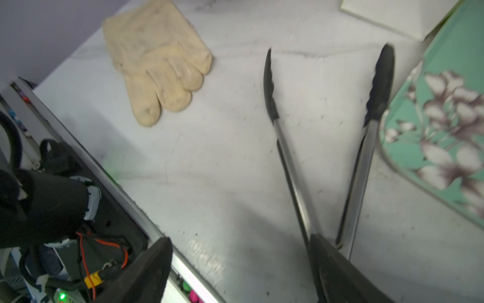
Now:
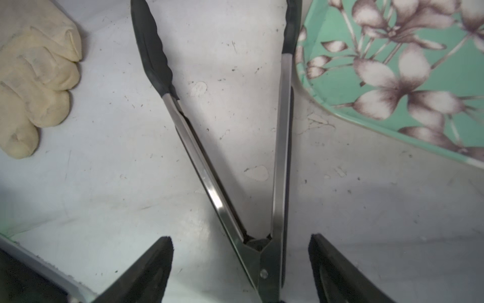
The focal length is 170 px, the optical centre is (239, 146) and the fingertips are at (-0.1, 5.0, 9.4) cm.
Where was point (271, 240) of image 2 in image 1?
[341, 249]
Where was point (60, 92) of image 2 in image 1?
[187, 90]
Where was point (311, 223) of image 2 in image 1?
[368, 251]
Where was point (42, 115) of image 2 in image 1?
[172, 102]
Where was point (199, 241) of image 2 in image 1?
[271, 233]
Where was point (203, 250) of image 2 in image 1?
[272, 242]
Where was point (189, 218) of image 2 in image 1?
[265, 213]
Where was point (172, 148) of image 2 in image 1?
[262, 156]
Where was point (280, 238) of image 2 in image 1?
[347, 252]
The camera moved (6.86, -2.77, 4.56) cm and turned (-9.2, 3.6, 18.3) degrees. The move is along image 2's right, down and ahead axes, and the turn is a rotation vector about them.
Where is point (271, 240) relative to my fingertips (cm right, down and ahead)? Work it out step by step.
Same point in image 1: (341, 249)
Lens distortion: small
Without the rotation = (341, 249) rotated by (9.2, -3.6, -18.3) degrees = (341, 181)
Parallax in x = 341 - 271 = 70 px
Pixels from centre = 341 - 239 = 102 px
Depth = (focal length × move right - pixels from centre × move ahead) / parallax = (170 × 6.86 - 102 × 4.56) / 70 = (1166.2 - 465.12) / 70 = 701.08 / 70 = 10.0 cm
Right of the camera ≈ 1.9 cm
Down from the camera ≈ 5.1 cm
Offset = (right, down, depth) - fingertips = (1.9, 5.1, 10.0) - (-0.1, 5.0, 9.4) = (2.0, 0.1, 0.6) cm
Is that point where the fingertips would close? maybe
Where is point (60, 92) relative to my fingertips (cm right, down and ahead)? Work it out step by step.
Same point in image 1: (187, 90)
Lens distortion: small
Without the rotation = (187, 90) rotated by (9.2, -3.6, -18.3) degrees = (151, 80)
Parallax in x = 151 - 60 = 91 px
Pixels from centre = 151 - 239 = -88 px
Depth = (focal length × move right - pixels from centre × move ahead) / parallax = (170 × 6.86 - (-88) × 4.56) / 91 = (1166.2 - (-401.28)) / 91 = 1567.48 / 91 = 17.2 cm
Right of the camera ≈ -18.2 cm
Down from the camera ≈ -5.2 cm
Offset = (right, down, depth) - fingertips = (-18.2, -5.2, 17.2) - (-0.1, 5.0, 9.4) = (-18.1, -10.2, 7.8) cm
Is that point where the fingertips would close? no
